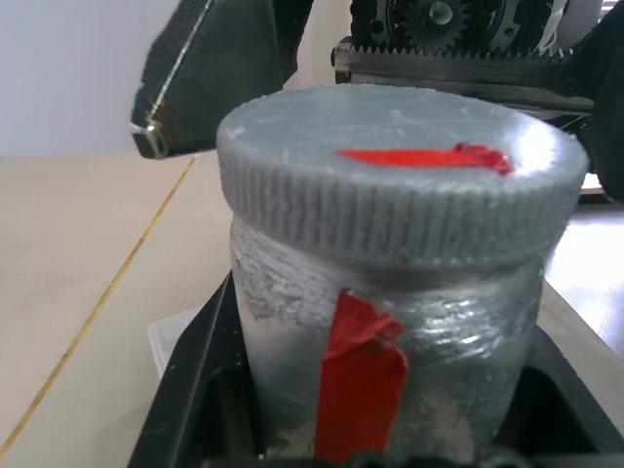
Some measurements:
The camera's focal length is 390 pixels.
### Answer this for the image: the spot at pixel [133, 248] closer to the camera than the spot at pixel [363, 209]? Reply YES or NO.
NO

### need distance the spot at pixel [133, 248] to the spot at pixel [363, 209]
Measure in m.
Close to 0.35 meters.

### How far does the spot at pixel [582, 50] lie from the point of view of this shot? Measure in m.
Close to 0.07 meters.

### Any idea how far the spot at pixel [483, 316] is from the spot at pixel [196, 35]? Measure in m.
Somewhere around 0.06 meters.

### Of the spot at pixel [88, 297] and the spot at pixel [196, 35], which is a longer way from the camera?
My answer is the spot at pixel [88, 297].

